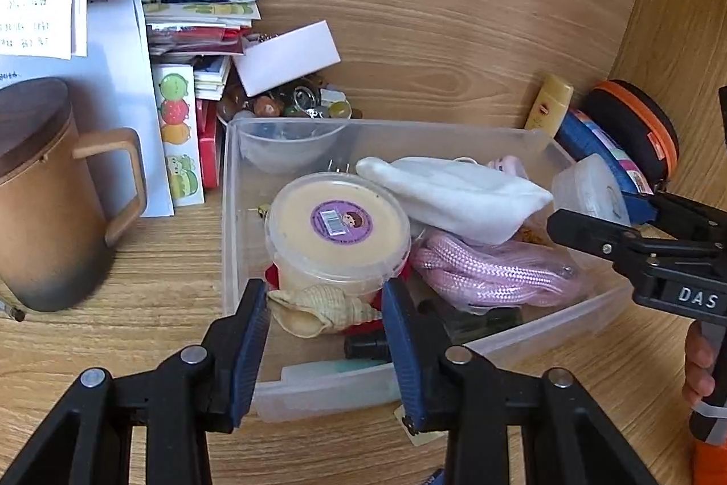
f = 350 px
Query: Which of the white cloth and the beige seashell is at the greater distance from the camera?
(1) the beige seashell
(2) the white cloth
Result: (2) the white cloth
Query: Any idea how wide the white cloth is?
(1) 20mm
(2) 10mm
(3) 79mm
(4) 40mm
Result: (4) 40mm
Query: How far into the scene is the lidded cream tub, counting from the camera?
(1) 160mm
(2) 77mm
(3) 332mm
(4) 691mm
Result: (1) 160mm
